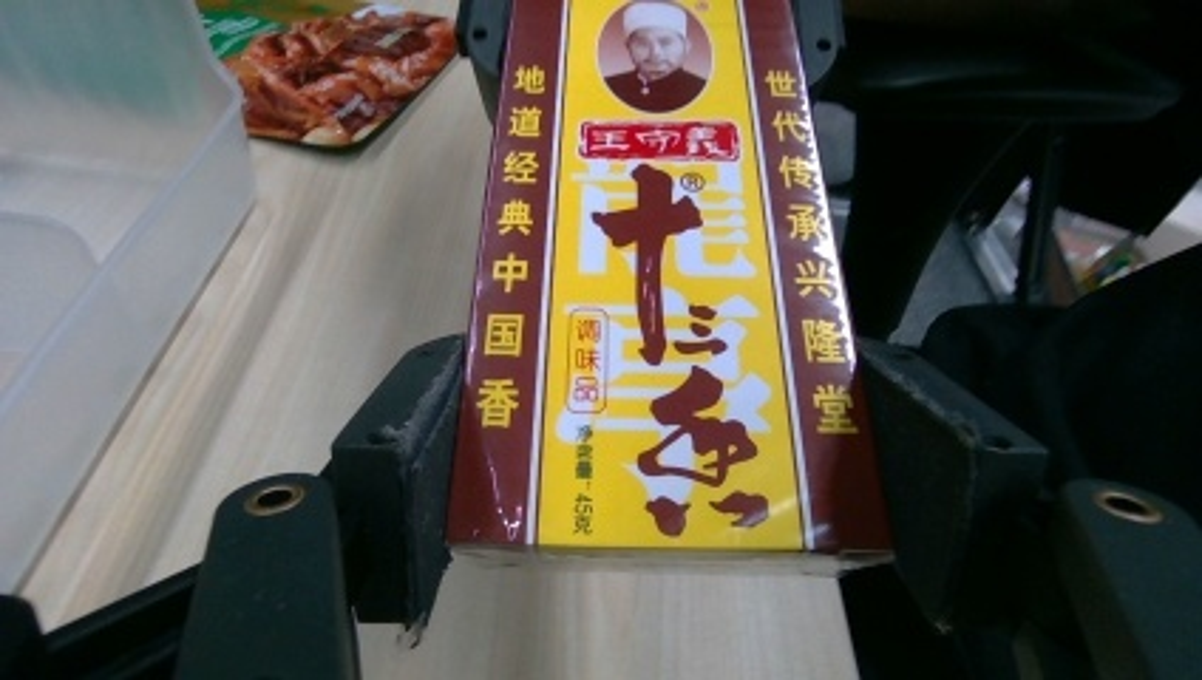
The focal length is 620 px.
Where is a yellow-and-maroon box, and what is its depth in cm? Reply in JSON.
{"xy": [664, 432], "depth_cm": 7.8}
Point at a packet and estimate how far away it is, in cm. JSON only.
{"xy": [335, 63], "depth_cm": 32.9}
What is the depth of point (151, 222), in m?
0.19
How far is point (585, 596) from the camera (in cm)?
18.2
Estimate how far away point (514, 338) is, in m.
0.09
